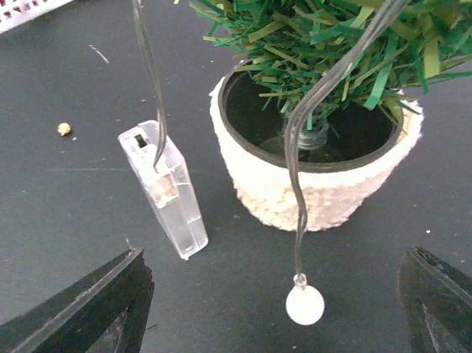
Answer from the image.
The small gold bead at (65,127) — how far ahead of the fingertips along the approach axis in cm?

15.3 centimeters.

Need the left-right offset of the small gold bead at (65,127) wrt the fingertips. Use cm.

15.5 centimeters to the left.

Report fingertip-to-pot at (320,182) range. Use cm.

5.8 centimeters.

